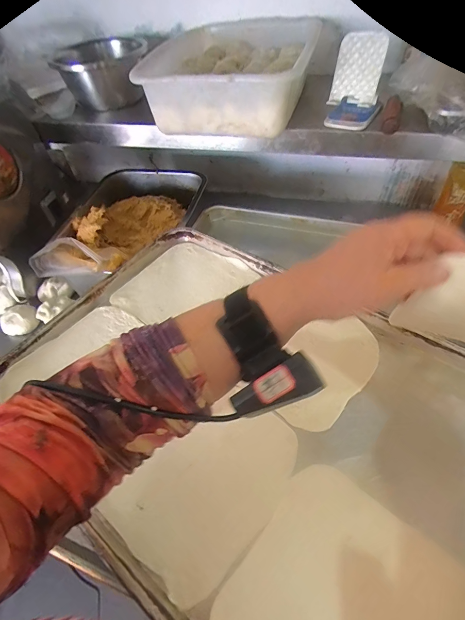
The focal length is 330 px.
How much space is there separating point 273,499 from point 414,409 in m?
0.19

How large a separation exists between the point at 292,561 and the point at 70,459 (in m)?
0.23

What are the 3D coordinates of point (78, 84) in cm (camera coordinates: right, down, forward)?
(-34.1, -49.7, 73.2)

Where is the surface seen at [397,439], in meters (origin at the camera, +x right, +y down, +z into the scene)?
(0.181, 0.142, 0.364)

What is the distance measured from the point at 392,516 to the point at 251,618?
15.7 centimetres

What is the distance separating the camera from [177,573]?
313mm

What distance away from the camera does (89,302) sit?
1.710ft

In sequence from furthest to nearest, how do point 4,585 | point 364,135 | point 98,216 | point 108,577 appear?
point 98,216
point 364,135
point 108,577
point 4,585

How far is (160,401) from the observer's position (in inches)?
9.53

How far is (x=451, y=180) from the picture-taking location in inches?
27.65

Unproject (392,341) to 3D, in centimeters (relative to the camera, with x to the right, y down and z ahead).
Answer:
(21.3, 4.2, 44.1)

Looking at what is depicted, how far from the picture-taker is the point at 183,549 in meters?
0.32

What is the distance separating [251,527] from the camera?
323mm

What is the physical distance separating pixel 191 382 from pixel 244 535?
7.20 inches

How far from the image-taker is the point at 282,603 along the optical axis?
290mm

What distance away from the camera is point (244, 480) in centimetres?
34.7

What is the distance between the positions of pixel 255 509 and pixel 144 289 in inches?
14.11

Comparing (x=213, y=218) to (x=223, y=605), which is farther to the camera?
(x=213, y=218)

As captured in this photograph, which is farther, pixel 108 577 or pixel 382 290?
pixel 108 577

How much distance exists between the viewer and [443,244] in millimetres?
250

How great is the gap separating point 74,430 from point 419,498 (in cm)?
32.6

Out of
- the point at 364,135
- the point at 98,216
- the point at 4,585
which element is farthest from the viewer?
the point at 98,216
